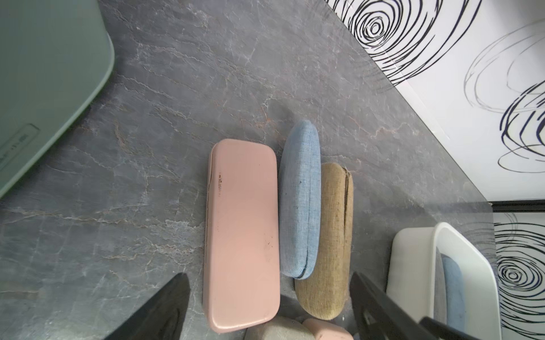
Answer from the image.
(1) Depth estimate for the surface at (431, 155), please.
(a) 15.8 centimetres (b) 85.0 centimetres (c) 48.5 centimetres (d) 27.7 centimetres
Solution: (c) 48.5 centimetres
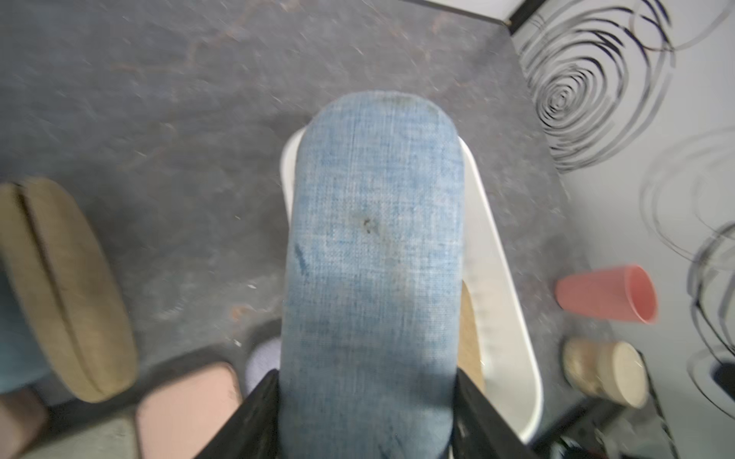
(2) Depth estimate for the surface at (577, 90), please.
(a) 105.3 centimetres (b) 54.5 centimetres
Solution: (b) 54.5 centimetres
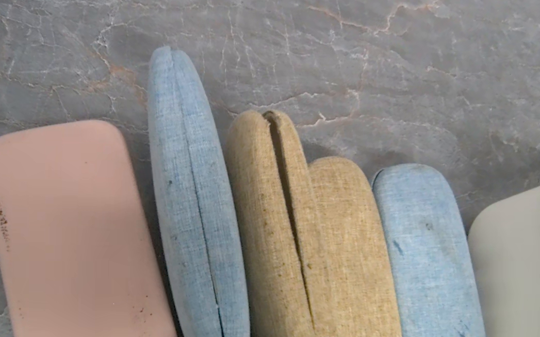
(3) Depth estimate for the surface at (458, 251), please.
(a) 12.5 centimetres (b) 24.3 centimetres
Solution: (b) 24.3 centimetres
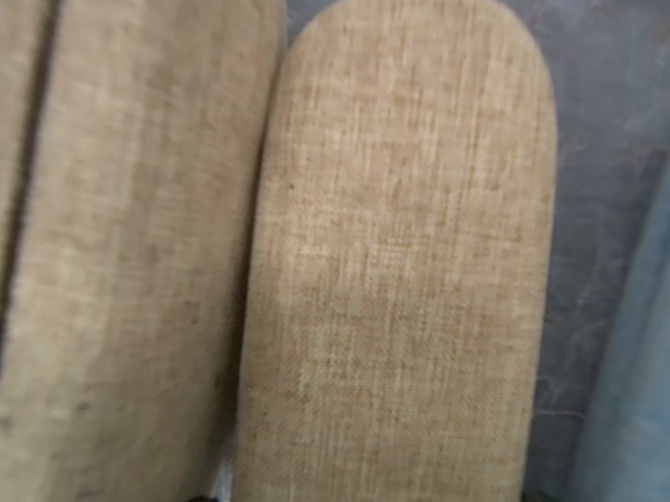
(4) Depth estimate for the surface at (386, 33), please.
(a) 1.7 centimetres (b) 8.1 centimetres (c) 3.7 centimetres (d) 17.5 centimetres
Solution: (b) 8.1 centimetres
